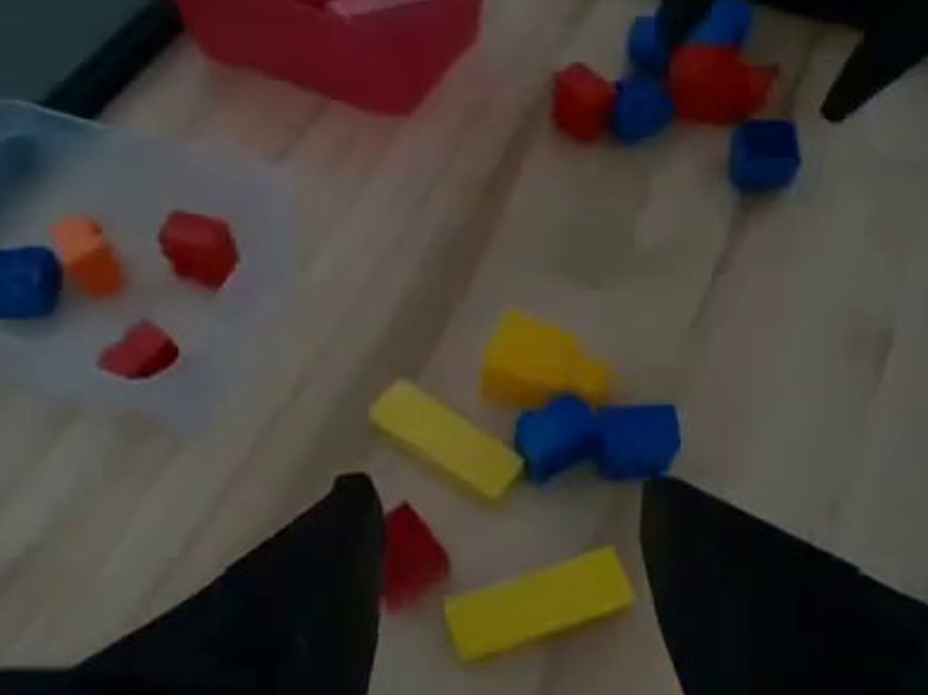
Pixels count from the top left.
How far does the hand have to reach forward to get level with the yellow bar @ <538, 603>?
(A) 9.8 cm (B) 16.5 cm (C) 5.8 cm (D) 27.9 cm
(B)
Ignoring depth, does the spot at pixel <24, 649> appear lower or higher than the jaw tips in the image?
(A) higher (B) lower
(B)
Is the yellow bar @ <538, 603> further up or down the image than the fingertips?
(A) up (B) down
(B)
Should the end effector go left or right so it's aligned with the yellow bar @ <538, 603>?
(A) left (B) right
(B)
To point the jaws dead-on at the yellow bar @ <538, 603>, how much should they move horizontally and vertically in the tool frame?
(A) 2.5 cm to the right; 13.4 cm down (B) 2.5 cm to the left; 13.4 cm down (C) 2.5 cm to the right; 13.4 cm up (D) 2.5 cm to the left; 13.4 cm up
(A)
